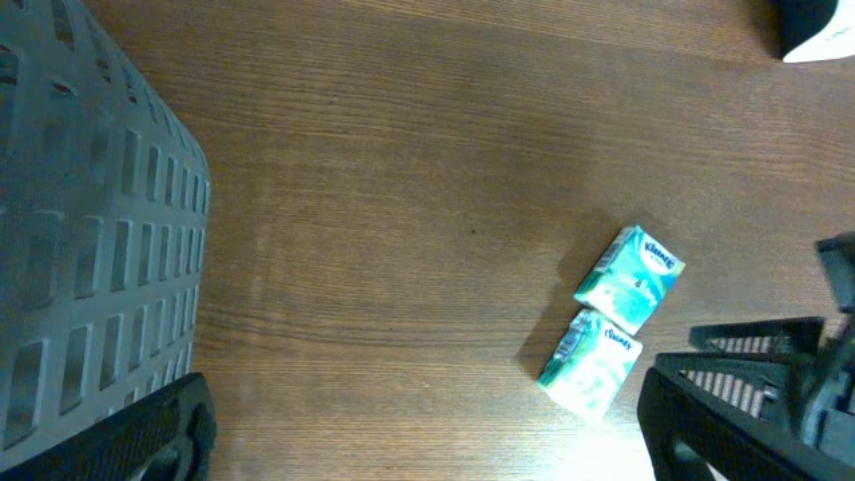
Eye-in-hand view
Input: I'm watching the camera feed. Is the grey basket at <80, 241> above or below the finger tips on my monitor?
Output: Above.
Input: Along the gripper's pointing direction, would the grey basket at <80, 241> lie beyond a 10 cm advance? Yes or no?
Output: No.
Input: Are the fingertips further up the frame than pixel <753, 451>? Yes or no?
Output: Yes.
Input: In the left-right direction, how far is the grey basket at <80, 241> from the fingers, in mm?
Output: left: 111
